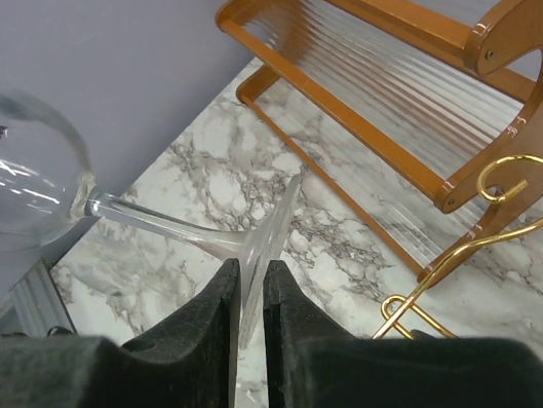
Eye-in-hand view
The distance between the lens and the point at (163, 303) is 63.3 centimeters.
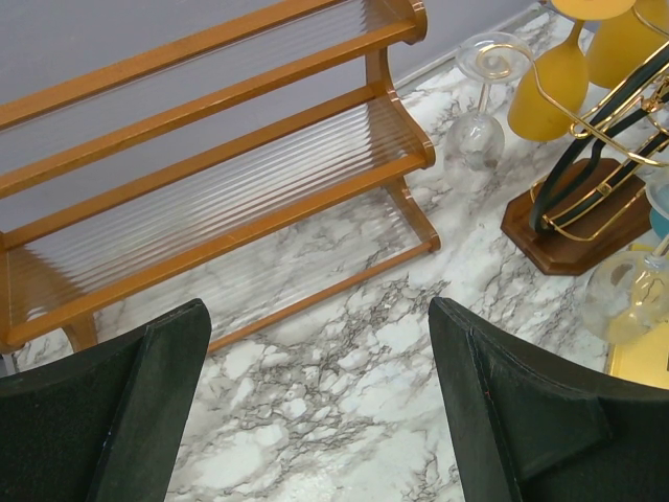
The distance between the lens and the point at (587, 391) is 6.6 centimeters.
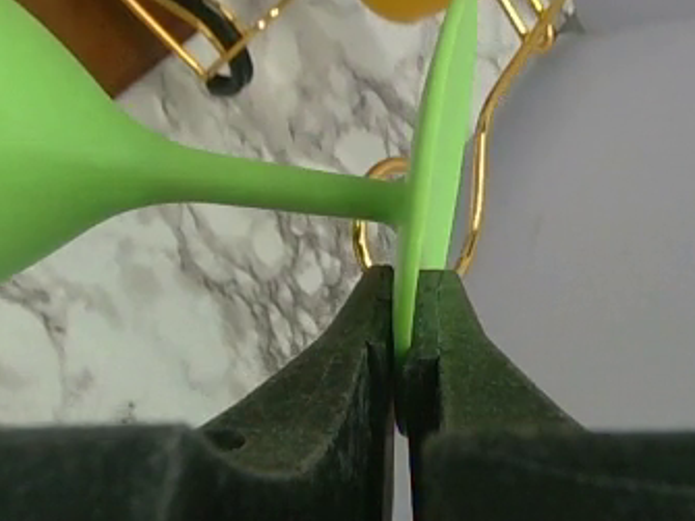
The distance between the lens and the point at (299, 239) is 57.1 centimeters.
